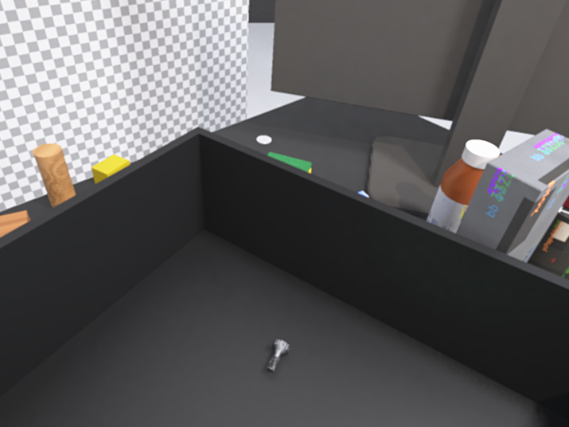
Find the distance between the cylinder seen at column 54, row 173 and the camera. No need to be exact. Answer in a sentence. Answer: The camera sees the cylinder seen at column 54, row 173 at a depth of 44 cm.
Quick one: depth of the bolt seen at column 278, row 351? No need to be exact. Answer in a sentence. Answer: The z-distance from the camera to the bolt seen at column 278, row 351 is 34 cm.
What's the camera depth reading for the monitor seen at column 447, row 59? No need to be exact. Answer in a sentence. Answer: Measured from the camera, the monitor seen at column 447, row 59 is 47 cm away.
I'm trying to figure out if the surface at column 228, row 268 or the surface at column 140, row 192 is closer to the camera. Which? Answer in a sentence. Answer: The surface at column 228, row 268 and the surface at column 140, row 192 differ in depth, and the closer of them is the surface at column 140, row 192.
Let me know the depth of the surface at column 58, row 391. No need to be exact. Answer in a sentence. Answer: Relative to the camera, the surface at column 58, row 391 sits at a depth of 32 cm.
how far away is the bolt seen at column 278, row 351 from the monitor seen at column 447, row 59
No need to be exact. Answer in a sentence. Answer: The Euclidean distance from the monitor seen at column 447, row 59 to the bolt seen at column 278, row 351 measures 36 cm.
